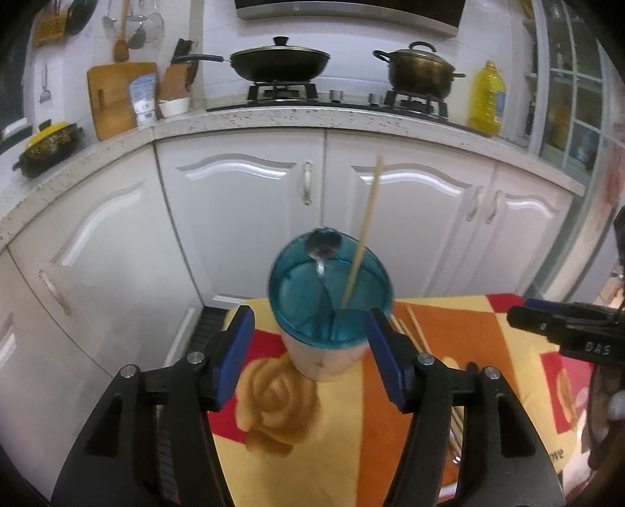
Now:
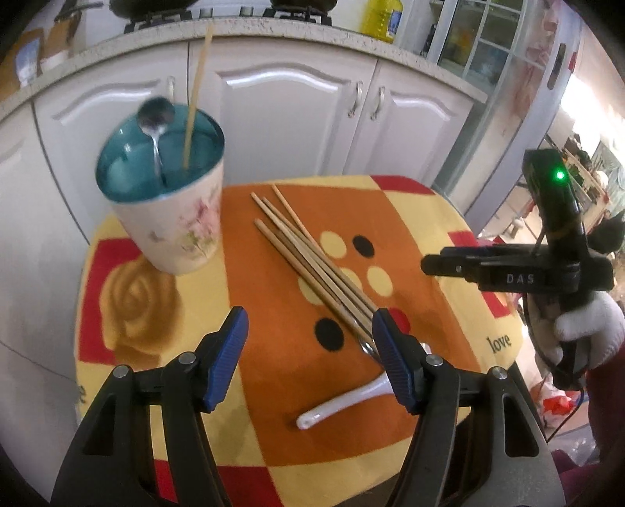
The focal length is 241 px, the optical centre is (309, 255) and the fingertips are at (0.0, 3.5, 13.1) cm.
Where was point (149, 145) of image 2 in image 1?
[312, 266]
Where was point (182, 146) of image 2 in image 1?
[344, 275]
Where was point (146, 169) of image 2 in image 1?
[305, 285]
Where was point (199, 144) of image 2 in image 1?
[363, 281]
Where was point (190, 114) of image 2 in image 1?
[361, 252]
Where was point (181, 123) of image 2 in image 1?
[345, 252]
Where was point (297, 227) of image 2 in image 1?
[425, 351]
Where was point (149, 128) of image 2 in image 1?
[315, 255]
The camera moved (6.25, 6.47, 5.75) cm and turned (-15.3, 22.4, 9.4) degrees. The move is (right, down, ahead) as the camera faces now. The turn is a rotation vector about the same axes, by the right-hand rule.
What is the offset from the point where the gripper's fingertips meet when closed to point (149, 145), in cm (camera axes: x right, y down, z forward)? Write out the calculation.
In image 1: (312, 266)
Lens distortion: too large to triangulate
Depth ≈ 18.7 cm
Right of the camera ≈ -16.3 cm
Down from the camera ≈ -11.2 cm
Offset = (right, down, depth) - fingertips = (-16.3, -11.2, 18.7) - (0.0, 3.5, 13.1) = (-16.3, -14.7, 5.6) cm
Between the fingers? no
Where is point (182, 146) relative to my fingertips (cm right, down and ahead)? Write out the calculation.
In image 1: (344, 275)
Lens distortion: too large to triangulate
Depth ≈ 20.6 cm
Right of the camera ≈ -13.1 cm
Down from the camera ≈ -11.2 cm
Offset = (right, down, depth) - fingertips = (-13.1, -11.2, 20.6) - (0.0, 3.5, 13.1) = (-13.1, -14.7, 7.5) cm
Between the fingers? no
